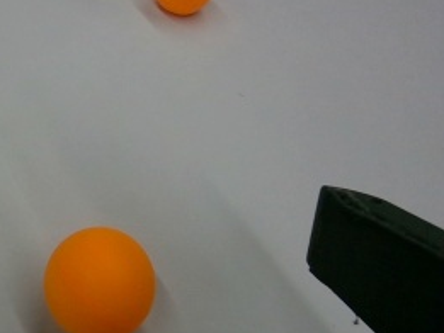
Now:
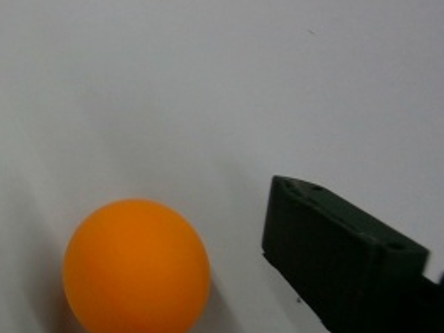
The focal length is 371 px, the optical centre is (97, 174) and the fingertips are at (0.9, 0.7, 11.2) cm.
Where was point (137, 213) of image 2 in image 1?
[101, 236]
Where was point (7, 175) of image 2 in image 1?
out of view
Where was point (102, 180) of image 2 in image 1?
[76, 212]
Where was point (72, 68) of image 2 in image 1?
[51, 123]
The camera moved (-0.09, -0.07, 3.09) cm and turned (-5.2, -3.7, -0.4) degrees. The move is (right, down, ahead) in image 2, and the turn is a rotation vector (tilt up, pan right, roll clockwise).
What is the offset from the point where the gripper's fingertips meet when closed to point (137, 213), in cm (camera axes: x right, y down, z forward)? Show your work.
In image 1: (101, 236)
Lens distortion: small
Without the rotation = (101, 236) rotated by (5.2, 3.7, 0.4) degrees = (125, 202)
Parallax in x = 125 - 137 = -12 px
Pixels from centre = 125 - 97 = 28 px
Depth = (focal length · move right - pixels from centre · move ahead) / parallax = (371 · (-0.09) - 28 · 3.09) / (-12) = (-33.39 - 86.52) / (-12) = -119.91 / (-12) = 10.0 cm
Right of the camera = (x - centre x) · depth / focal length = (137 - 97) · 10.0 / 371 = 1.1 cm
Down from the camera = (y - centre y) · depth / focal length = (213 - 174) · 10.0 / 371 = 1.1 cm
From the fingertips = (right, down, depth) - fingertips = (1.1, 1.1, 10.0) - (0.9, 0.7, 11.2) = (0.2, 0.4, -1.2) cm
Would closing now pinch that exact spot? yes
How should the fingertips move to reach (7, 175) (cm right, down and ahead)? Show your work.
In image 1: out of view, so can't triangulate
Depth ≈ 13.2 cm
Right of the camera = (x - centre x) · depth / focal length = (7 - 97) · 13.2 / 371 = -3.2 cm
Down from the camera = (y - centre y) · depth / focal length = (175 - 174) · 13.2 / 371 = 0.0 cm
From the fingertips = (right, down, depth) - fingertips = (-3.2, 0.0, 13.2) - (0.9, 0.7, 11.2) = (-4.1, -0.7, 2.0) cm
Would closing now pinch that exact spot? no
